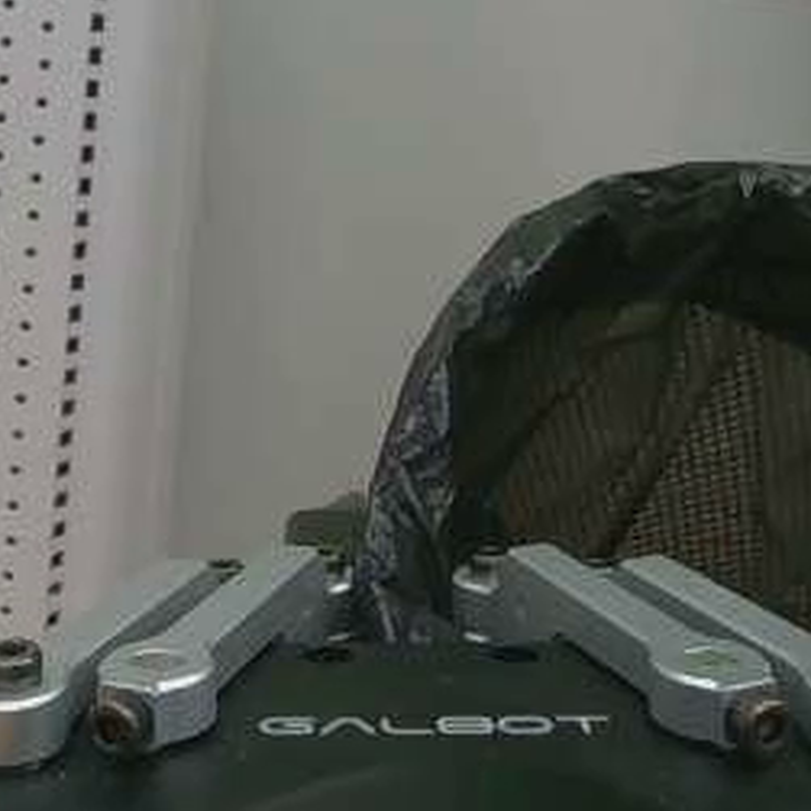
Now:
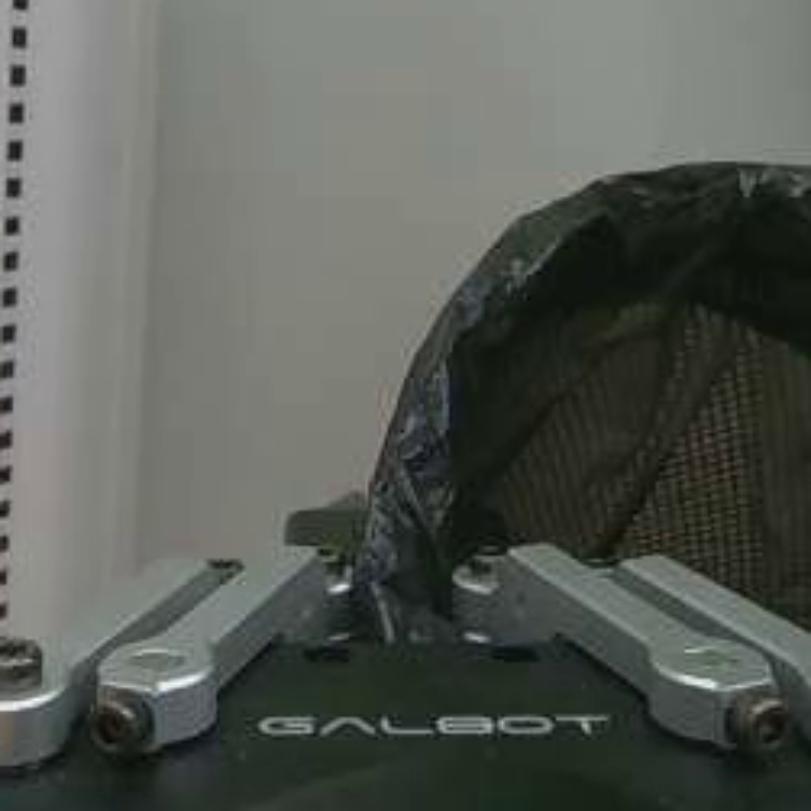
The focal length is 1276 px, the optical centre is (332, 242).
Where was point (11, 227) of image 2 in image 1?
[85, 214]
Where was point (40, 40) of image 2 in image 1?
[116, 41]
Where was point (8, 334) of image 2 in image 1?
[78, 307]
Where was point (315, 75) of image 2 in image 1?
[348, 96]
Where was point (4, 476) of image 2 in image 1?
[69, 433]
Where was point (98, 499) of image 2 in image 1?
[147, 462]
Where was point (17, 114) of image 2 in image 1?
[94, 115]
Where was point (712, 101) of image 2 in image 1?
[720, 132]
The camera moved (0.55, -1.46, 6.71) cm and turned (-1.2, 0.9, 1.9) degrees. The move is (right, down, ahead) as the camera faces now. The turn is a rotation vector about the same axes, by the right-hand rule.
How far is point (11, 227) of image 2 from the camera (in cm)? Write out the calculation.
Same point in image 1: (85, 214)
Lens distortion: small
Without the rotation = (85, 214) rotated by (1.2, -0.9, -1.9) degrees = (63, 196)
Shift in x = 63 - 11 = 52 px
Pixels from centre = 63 - 332 = -269 px
Depth = (focal length * move right - pixels from centre * move ahead) / shift = (1276 * 0.55 - (-269) * 6.71) / 52 = (701.8 - (-1804.99)) / 52 = 2506.79 / 52 = 48.2 cm
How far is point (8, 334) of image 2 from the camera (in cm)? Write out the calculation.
Same point in image 1: (78, 307)
Lens distortion: small
Without the rotation = (78, 307) rotated by (1.2, -0.9, -1.9) degrees = (59, 289)
Shift in x = 59 - 8 = 51 px
Pixels from centre = 59 - 332 = -273 px
Depth = (focal length * move right - pixels from centre * move ahead) / shift = (1276 * 0.55 - (-273) * 6.71) / 51 = (701.8 - (-1831.83)) / 51 = 2533.63 / 51 = 49.7 cm
